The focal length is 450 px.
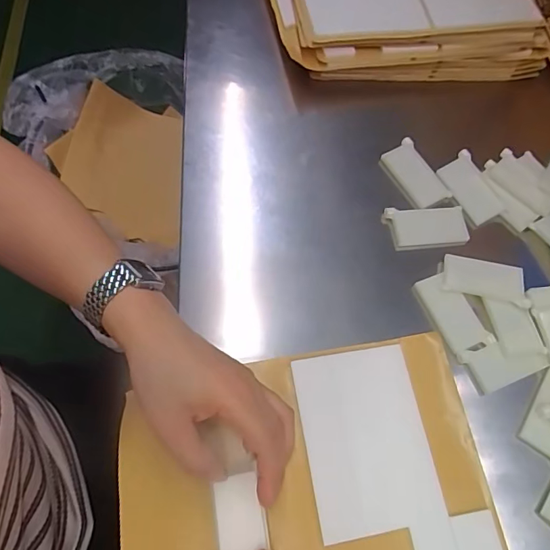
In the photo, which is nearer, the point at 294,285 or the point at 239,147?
the point at 294,285

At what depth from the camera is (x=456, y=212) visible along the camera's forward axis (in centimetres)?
43.9

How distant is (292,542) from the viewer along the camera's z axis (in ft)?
1.04

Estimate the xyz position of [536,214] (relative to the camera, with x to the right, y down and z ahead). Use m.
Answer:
(0.262, -0.061, 0.439)

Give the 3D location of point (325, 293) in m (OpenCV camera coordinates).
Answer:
(0.046, 0.017, 0.407)

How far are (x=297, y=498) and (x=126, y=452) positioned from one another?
0.14 metres

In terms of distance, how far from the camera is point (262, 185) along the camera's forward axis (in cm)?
45.1

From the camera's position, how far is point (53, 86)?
737 millimetres

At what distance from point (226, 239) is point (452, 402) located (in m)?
0.25

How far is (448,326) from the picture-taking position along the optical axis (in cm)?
38.8

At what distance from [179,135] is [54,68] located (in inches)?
8.55

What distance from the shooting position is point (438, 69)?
19.88 inches

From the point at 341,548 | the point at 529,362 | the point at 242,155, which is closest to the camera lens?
the point at 341,548

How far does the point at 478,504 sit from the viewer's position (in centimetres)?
32.8

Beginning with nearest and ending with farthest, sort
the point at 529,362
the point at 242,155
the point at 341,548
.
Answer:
1. the point at 341,548
2. the point at 529,362
3. the point at 242,155

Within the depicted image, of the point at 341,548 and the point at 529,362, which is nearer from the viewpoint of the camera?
the point at 341,548

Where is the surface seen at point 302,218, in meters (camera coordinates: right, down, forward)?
(0.027, -0.055, 0.436)

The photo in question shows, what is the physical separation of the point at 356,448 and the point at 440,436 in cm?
7.0

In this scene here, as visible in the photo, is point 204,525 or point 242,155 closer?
point 204,525

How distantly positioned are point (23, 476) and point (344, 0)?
0.57 m

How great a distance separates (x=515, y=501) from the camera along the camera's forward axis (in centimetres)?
33.6

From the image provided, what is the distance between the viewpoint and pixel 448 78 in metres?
0.52

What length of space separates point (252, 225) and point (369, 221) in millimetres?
115
